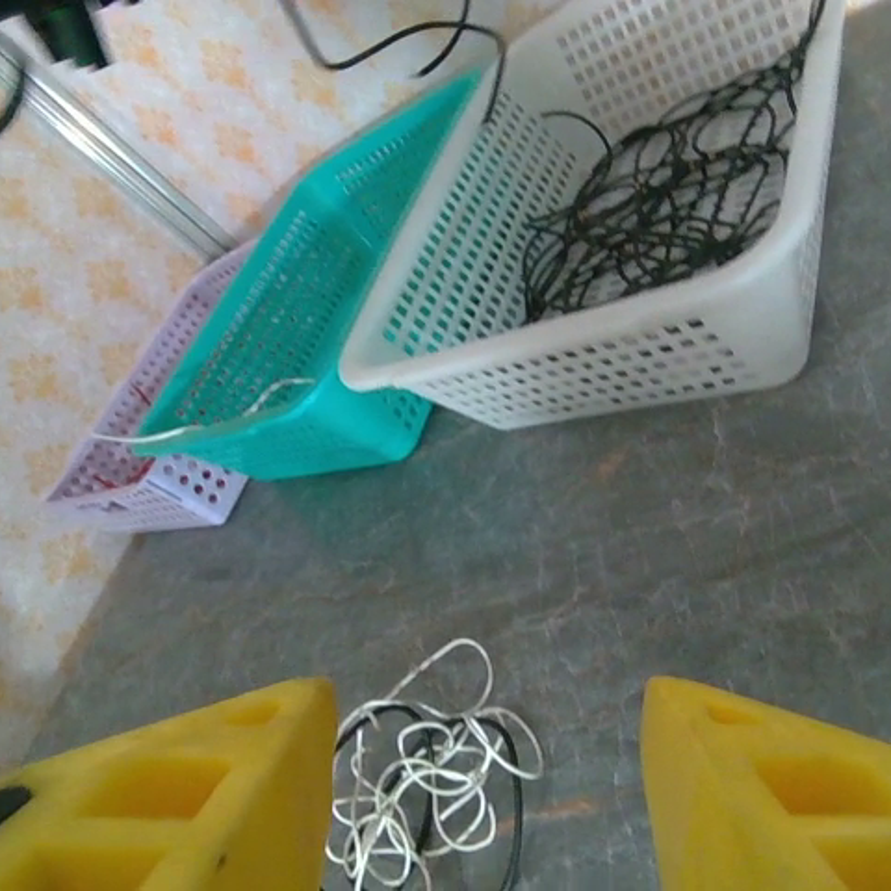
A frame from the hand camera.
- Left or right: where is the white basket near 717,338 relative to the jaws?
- Right
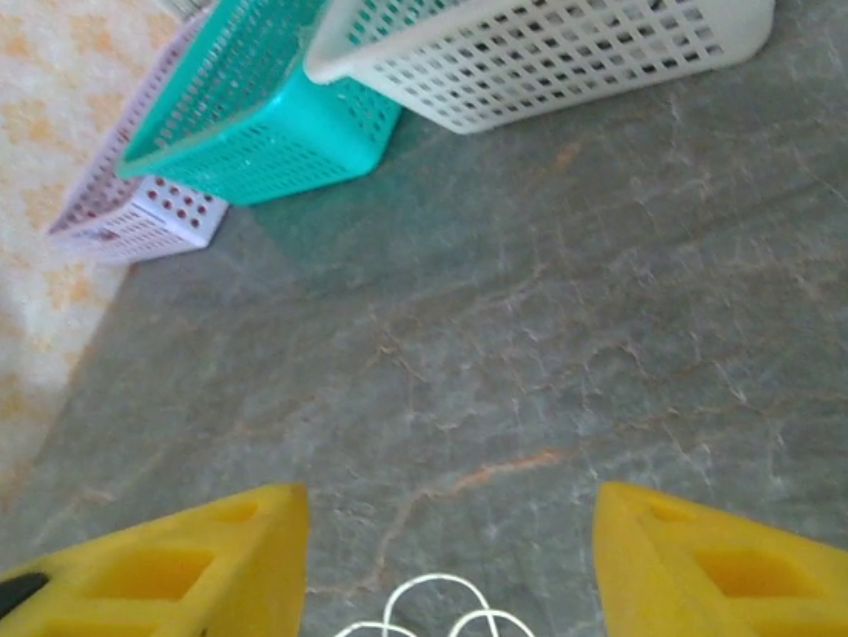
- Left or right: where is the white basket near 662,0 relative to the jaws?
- Right
